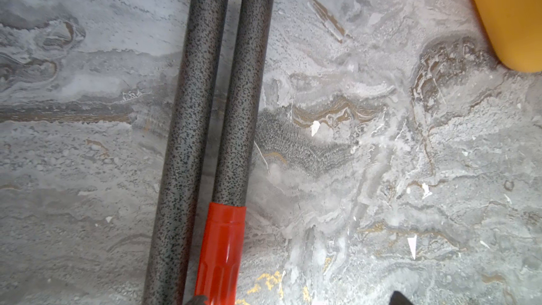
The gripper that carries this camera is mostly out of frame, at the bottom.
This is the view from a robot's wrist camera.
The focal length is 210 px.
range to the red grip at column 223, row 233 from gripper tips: 63 mm
